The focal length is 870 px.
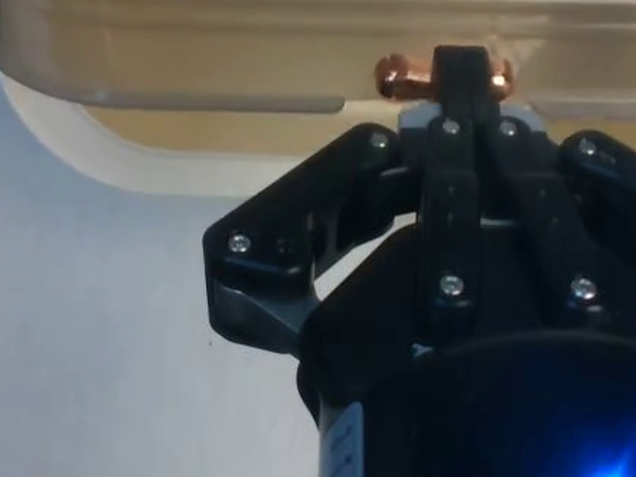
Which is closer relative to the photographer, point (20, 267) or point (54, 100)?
point (54, 100)

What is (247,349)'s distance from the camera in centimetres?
56.4

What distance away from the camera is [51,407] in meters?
0.57

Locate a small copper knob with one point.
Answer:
(408, 78)

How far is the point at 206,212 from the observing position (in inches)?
21.38

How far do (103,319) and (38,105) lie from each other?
20.7cm

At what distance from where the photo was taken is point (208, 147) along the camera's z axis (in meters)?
0.40

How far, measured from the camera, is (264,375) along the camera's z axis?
569mm

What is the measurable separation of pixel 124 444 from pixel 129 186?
0.25 meters

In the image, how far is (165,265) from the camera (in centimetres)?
55.0

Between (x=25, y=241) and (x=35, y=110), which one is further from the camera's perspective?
(x=25, y=241)

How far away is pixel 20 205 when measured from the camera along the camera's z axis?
539mm

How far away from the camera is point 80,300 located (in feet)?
1.82

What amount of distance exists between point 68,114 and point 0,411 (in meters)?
0.27

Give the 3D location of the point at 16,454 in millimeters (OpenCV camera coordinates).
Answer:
(-195, 140, 577)

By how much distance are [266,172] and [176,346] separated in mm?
210

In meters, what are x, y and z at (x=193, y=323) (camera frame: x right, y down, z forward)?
(-0.079, 0.054, 0.559)
